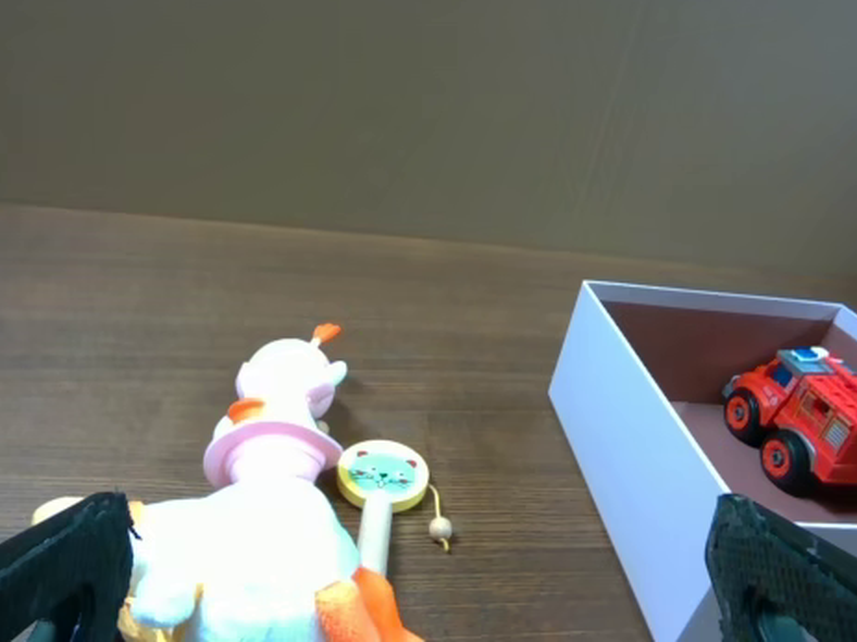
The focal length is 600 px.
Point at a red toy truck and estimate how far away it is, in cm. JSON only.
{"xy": [832, 430], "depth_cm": 33.9}
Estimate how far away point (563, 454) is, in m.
0.372
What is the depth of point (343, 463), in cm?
32.6
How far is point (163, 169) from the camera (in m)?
0.575
